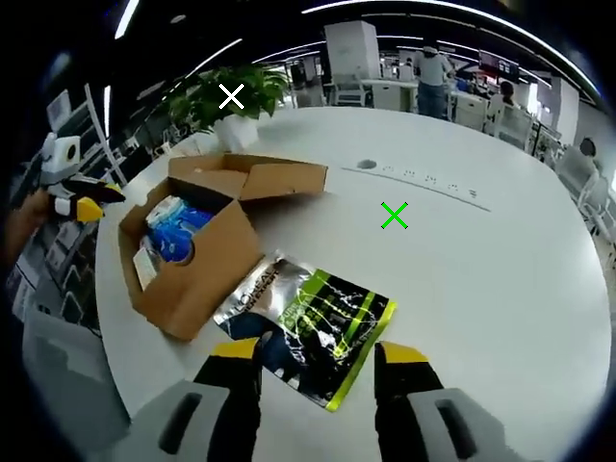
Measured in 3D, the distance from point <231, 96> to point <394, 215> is 55 centimeters.
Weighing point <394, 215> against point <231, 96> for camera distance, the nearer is point <394, 215>.
